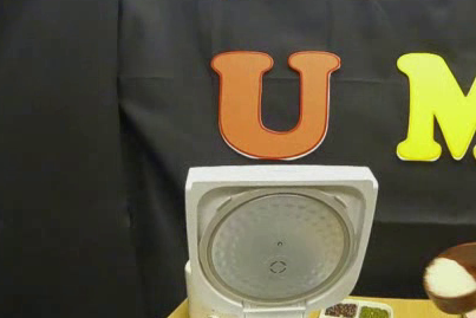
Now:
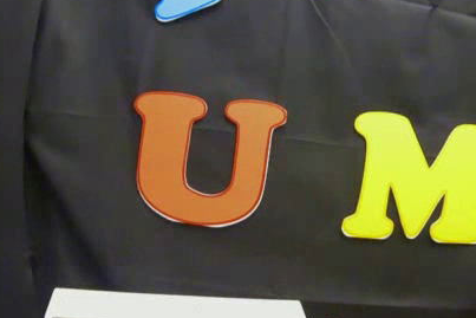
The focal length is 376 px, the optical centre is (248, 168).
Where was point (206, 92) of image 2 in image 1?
[270, 49]
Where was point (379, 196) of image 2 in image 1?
[426, 124]
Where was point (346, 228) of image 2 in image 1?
[400, 153]
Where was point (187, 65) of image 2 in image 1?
[251, 29]
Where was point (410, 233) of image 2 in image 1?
[456, 155]
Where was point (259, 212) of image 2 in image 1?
[325, 143]
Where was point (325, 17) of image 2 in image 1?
out of view
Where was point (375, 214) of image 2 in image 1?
[423, 139]
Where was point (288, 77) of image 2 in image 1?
[337, 31]
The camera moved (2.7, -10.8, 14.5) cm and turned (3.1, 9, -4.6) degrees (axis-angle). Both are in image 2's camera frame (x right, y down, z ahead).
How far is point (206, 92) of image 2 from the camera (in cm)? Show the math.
Match in image 1: (270, 49)
Lens distortion: too large to triangulate
Estimated depth ≈ 75.5 cm
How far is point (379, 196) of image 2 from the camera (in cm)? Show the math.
Match in image 1: (426, 124)
Lens distortion: too large to triangulate
Estimated depth ≈ 73.5 cm
